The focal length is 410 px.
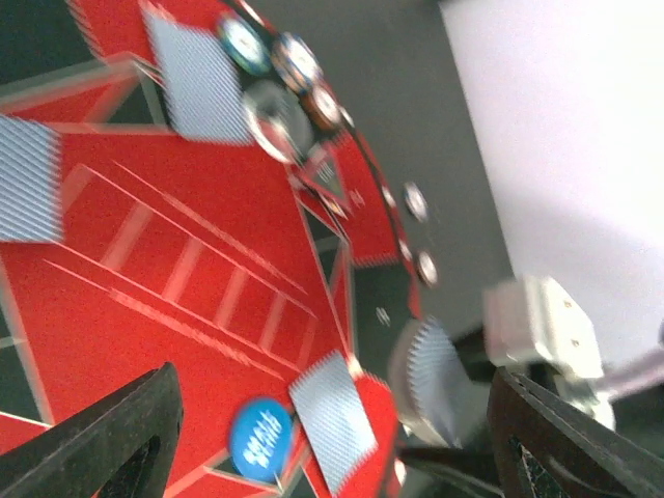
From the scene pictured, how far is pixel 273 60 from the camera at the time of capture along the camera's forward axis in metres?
0.350

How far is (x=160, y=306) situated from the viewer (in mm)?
233

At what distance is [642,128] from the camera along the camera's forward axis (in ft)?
1.972

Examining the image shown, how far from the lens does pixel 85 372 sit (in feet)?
0.650

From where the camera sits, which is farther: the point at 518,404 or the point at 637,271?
the point at 637,271

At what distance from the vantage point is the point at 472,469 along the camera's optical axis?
0.673 feet

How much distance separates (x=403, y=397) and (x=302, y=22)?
0.362 metres

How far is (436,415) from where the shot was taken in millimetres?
215

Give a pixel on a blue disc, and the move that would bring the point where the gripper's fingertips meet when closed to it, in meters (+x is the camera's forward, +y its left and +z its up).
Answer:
(259,442), offset (0.160, 0.047, -0.087)

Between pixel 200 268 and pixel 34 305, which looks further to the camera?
pixel 200 268

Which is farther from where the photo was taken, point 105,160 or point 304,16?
point 304,16

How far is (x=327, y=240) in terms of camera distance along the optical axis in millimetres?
352

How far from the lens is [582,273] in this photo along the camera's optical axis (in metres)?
0.671

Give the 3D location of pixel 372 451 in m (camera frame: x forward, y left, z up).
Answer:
(0.334, -0.032, -0.165)

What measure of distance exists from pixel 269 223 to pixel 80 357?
0.499ft

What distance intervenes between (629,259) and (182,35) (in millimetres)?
683

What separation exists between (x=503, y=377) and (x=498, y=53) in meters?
0.779

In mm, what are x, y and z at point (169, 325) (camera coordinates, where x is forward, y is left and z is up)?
(234, 95, -42)
